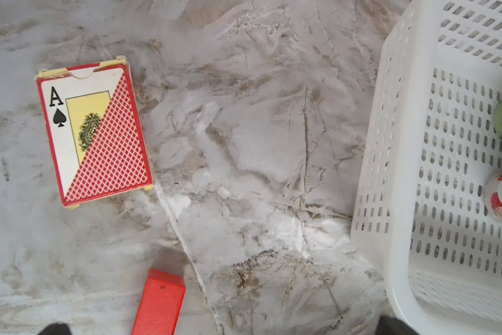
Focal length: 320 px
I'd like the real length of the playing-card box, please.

Somewhere around 0.091 metres.

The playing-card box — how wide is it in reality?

It's about 0.064 metres across.

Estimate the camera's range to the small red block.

Estimated at 0.219 metres.

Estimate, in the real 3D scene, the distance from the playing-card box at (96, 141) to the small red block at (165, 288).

Looks like 0.109 metres.

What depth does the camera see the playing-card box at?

Estimated at 0.229 metres.

